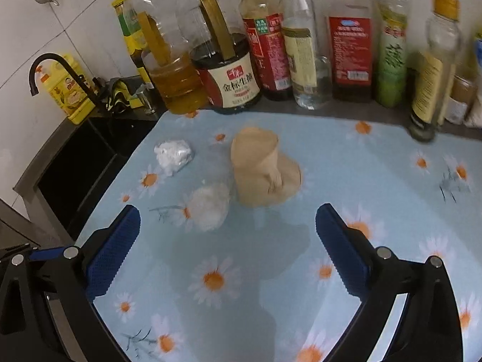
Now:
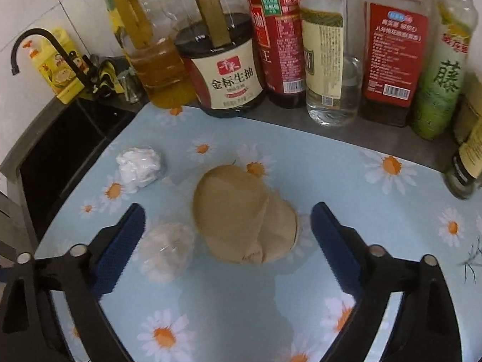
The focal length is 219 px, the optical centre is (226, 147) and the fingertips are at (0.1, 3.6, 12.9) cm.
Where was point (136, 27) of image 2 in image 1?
[158, 48]
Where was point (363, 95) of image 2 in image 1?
[334, 82]
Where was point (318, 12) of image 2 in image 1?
[294, 29]
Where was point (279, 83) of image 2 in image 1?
[272, 82]
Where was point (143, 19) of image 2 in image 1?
[161, 41]
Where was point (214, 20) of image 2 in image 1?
[223, 40]
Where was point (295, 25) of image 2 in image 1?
[279, 39]
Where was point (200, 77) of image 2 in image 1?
[213, 83]
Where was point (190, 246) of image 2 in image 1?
[227, 195]
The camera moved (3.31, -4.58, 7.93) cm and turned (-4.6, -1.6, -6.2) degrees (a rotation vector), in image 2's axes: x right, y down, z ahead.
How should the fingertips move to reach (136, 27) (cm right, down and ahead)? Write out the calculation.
In image 1: (158, 48)
Lens distortion: too large to triangulate
Estimated depth ≈ 23.7 cm
Right of the camera ≈ -11.7 cm
Down from the camera ≈ -15.5 cm
Offset = (right, down, depth) − fingertips = (-11.7, -15.5, 23.7) − (0.1, 3.6, 12.9) = (-11.8, -19.1, 10.8) cm
Between the fingers? no
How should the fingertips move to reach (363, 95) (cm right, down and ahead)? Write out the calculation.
In image 1: (334, 82)
Lens distortion: large, but it has little effect on this depth
Corrected for the turn = (334, 82) rotated by (4.6, 1.6, 6.2) degrees = (352, 74)
Disparity in y = 74 − 95 = -21 px
Pixels from centre = 74 − 147 = -73 px
Depth = (focal length × move down − pixels from centre × move ahead) / disparity = (219 × (-4.58) − (-73) × 7.93) / (-21) = (-1003.02 − (-578.89)) / (-21) = -424.13 / (-21) = 20.2 cm
Right of the camera ≈ 15.0 cm
Down from the camera ≈ -5.7 cm
Offset = (right, down, depth) − fingertips = (15.0, -5.7, 20.2) − (0.1, 3.6, 12.9) = (14.9, -9.3, 7.3) cm
Between the fingers? no
